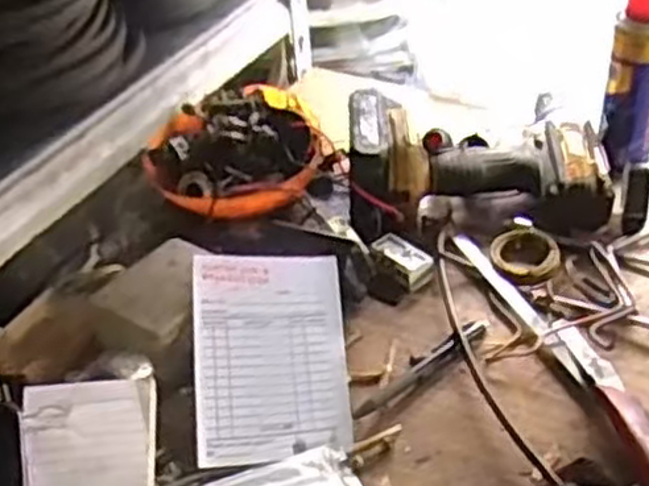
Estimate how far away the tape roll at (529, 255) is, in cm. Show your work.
Edge pixels: (489, 254), (560, 254)
Real size ≈ 5.7 cm
Size in pixels = 560 - 489 = 71 px
Focal length ≈ 910 px
Depth = focal length · real size / size in pixels = 910 · 5.7 / 71 = 73.1 cm
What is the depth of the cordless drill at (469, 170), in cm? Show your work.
Edge pixels: (349, 170), (606, 161)
Real size ≈ 22.0 cm
Size in pixels = √((606 - 349)² + (170 - 161)²) = 257 px
Depth = focal length · real size / size in pixels = 910 · 22.0 / 257 = 77.9 cm
